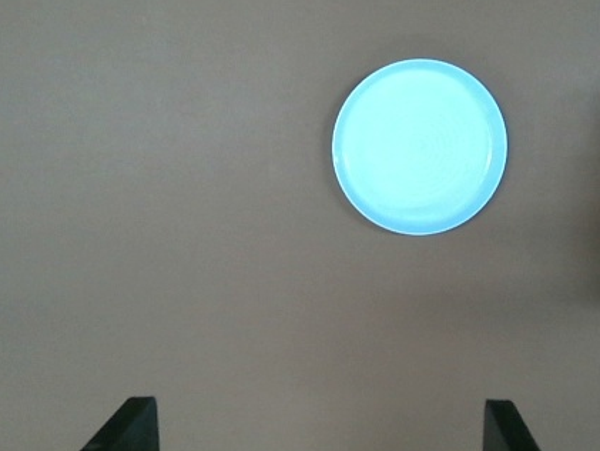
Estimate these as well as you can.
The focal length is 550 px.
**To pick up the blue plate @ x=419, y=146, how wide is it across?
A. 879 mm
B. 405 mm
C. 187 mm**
C

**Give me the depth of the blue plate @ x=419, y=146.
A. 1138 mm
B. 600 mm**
B

